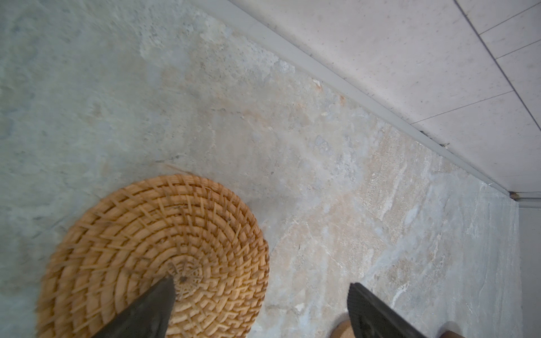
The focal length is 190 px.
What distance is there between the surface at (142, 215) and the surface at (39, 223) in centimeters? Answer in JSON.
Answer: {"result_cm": 3.9}
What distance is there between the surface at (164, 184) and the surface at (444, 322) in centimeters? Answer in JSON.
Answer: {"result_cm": 36.0}
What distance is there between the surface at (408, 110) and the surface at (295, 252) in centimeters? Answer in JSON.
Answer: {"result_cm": 23.1}
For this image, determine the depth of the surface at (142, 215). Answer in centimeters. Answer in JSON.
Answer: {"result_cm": 9.3}
